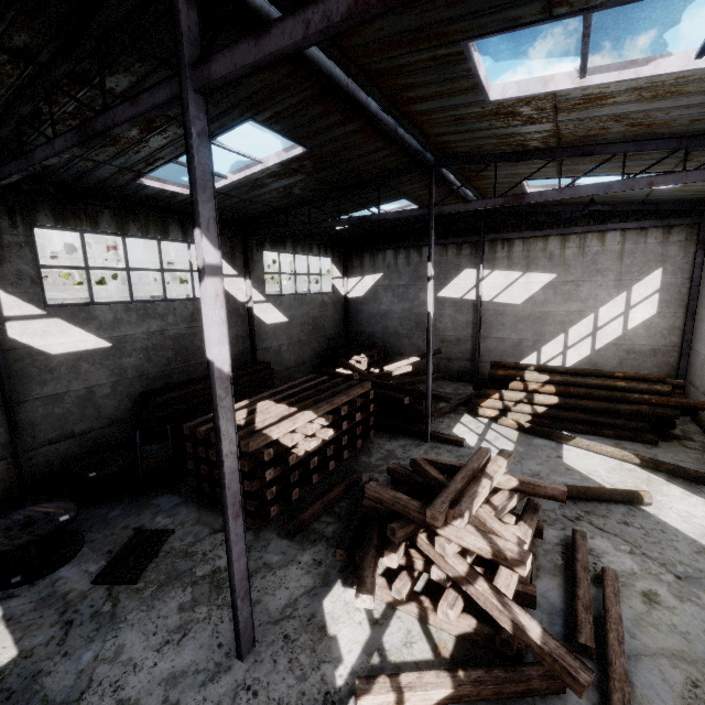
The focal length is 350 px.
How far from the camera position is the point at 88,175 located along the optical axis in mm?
8773

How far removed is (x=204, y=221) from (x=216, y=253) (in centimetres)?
36

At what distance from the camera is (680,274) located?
543 inches

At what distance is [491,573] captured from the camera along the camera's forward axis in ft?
18.2

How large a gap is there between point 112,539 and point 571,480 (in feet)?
36.2

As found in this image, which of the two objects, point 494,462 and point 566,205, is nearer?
point 494,462

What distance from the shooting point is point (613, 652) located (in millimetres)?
4742

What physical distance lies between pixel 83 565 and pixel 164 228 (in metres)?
9.63

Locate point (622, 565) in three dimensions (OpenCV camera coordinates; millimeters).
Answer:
(4981, 3926, 6492)

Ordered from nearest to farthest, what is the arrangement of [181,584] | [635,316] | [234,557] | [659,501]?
[234,557] → [181,584] → [659,501] → [635,316]

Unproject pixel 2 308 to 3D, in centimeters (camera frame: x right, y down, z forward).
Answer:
(-839, -104, 846)

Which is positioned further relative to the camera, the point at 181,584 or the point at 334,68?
the point at 181,584

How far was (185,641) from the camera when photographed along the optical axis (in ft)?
17.3

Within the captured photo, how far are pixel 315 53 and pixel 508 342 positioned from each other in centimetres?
1511

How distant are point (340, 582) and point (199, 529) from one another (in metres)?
3.48

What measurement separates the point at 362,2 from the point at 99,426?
469 inches

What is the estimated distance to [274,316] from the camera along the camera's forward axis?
1650 centimetres

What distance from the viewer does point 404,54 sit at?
537cm

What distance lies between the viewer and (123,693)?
4617mm

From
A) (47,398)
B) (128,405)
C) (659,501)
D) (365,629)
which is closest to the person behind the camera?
(365,629)

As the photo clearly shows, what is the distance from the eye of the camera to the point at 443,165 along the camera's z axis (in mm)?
10094

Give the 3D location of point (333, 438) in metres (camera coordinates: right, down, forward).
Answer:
(-0.56, 2.52, 10.29)

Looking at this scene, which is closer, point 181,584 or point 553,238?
point 181,584
